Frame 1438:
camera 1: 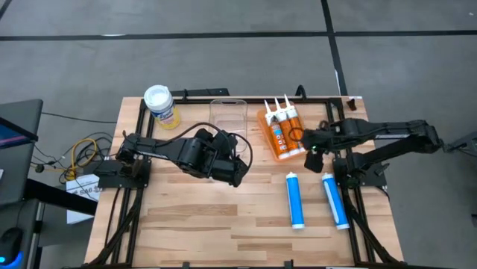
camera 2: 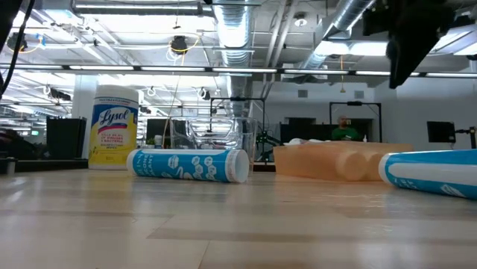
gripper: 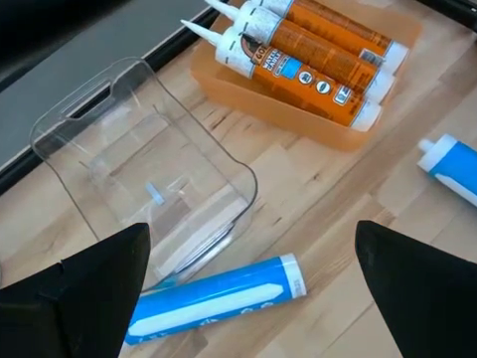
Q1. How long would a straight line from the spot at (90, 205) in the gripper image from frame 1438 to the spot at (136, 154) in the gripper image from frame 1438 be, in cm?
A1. 9.7

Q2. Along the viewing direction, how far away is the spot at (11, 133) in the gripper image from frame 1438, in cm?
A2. 161.8

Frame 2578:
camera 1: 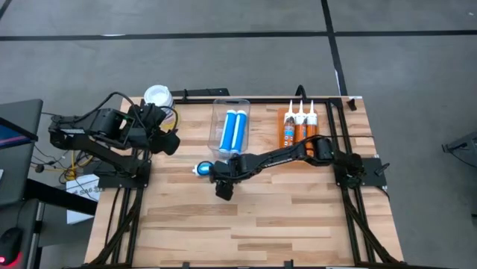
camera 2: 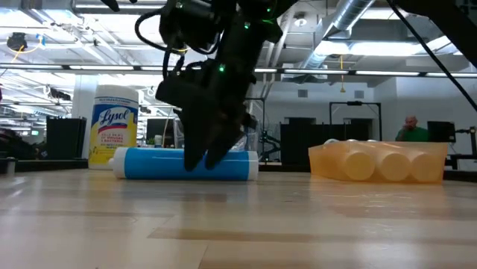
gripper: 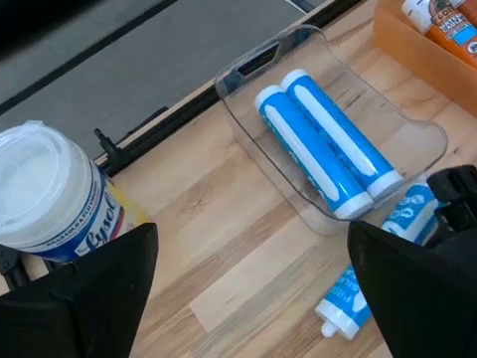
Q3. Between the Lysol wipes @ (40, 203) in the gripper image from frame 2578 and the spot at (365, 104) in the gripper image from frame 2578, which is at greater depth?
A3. spot at (365, 104) in the gripper image from frame 2578

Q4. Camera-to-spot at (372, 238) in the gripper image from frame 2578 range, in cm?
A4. 9.1

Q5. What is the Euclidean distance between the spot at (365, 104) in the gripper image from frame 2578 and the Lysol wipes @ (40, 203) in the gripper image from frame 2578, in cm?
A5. 46.2

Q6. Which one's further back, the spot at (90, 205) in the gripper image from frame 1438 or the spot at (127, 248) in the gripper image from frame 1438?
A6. spot at (90, 205) in the gripper image from frame 1438

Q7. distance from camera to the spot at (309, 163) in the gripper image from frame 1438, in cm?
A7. 43.3

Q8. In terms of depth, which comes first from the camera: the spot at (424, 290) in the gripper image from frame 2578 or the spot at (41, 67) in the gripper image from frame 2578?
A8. spot at (424, 290) in the gripper image from frame 2578

